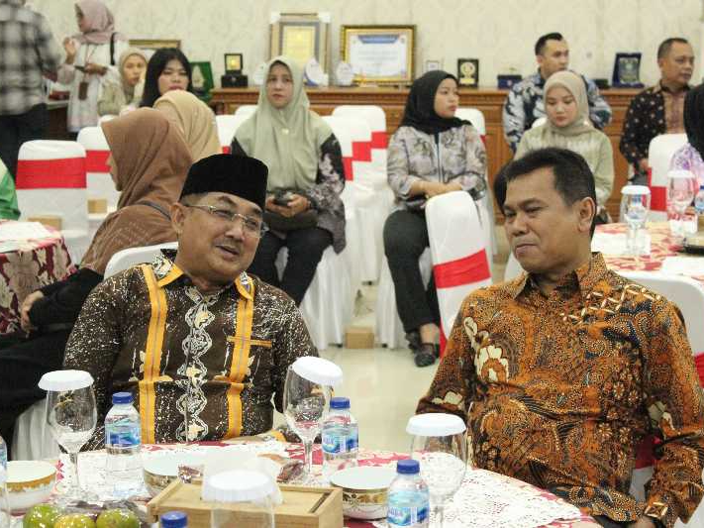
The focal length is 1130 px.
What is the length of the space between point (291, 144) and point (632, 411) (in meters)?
3.66

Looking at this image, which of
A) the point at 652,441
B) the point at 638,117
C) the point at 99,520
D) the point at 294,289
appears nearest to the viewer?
the point at 99,520

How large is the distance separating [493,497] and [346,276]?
4167mm

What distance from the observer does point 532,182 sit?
2.37 meters

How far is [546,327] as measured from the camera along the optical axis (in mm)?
2245

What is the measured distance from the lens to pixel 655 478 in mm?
2167

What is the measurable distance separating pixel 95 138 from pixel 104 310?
4.10 m

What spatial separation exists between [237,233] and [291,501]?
3.28ft

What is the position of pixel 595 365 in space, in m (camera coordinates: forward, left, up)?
(2.19, -0.47, -0.20)

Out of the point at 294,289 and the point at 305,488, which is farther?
the point at 294,289

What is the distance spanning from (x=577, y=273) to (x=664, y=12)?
26.1 ft

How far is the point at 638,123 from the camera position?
7.02 meters

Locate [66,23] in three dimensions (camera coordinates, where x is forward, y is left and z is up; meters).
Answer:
(10.51, 2.65, 2.23)

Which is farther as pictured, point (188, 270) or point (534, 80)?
point (534, 80)

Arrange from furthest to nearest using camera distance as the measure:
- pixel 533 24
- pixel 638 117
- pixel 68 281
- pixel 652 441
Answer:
pixel 533 24 → pixel 638 117 → pixel 68 281 → pixel 652 441

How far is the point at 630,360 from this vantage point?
7.20 ft

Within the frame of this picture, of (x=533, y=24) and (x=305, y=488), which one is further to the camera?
(x=533, y=24)

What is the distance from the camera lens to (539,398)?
2.20 meters

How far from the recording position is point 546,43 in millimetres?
7406

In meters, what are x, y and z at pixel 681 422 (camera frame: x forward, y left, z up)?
(2.17, -0.64, -0.31)

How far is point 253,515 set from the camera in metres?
1.35

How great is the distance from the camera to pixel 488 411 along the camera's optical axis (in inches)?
88.4

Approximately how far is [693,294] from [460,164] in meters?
3.20
